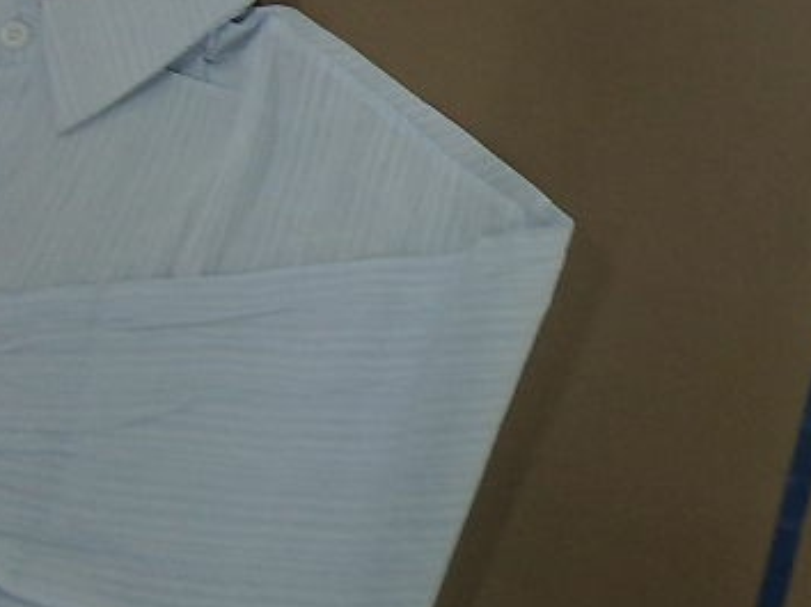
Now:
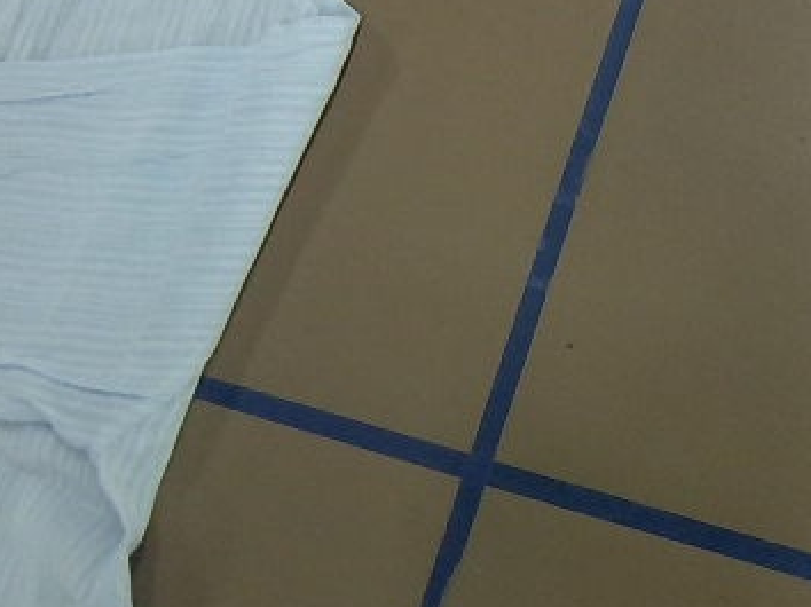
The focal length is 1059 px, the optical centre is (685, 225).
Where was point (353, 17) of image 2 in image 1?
[567, 225]
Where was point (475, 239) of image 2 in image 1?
[715, 476]
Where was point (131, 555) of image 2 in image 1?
out of view
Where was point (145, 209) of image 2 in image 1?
[343, 446]
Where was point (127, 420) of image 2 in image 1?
out of view
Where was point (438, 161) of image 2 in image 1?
[667, 385]
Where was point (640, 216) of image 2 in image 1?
out of view
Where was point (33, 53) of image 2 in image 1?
[204, 266]
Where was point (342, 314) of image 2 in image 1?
[572, 566]
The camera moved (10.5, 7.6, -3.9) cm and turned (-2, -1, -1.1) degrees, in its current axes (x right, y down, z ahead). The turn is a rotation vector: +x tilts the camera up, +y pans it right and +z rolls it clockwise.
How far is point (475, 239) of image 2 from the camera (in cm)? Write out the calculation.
Same point in image 1: (715, 476)
Lens distortion: small
Corrected for the turn = (715, 476) rotated by (2, 1, 1.1) degrees = (729, 438)
Parallax in x = 729 - 475 = 254 px
Pixels from centre = 729 - 685 = 44 px
Depth = (focal length * move right - pixels from centre * move ahead) / parallax = (1059 * 10.5 - 44 * (-3.9)) / 254 = (11119.5 - (-171.6)) / 254 = 11291.1 / 254 = 44.5 cm
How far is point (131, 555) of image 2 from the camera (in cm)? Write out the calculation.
Same point in image 1: out of view, so can't triangulate
Depth ≈ 42.1 cm
